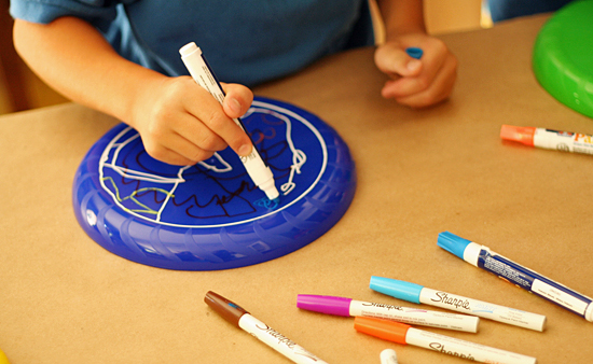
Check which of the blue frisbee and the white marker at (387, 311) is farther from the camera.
blue frisbee
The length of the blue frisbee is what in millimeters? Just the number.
235
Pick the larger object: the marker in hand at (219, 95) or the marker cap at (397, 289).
marker in hand
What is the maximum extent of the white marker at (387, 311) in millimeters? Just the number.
128
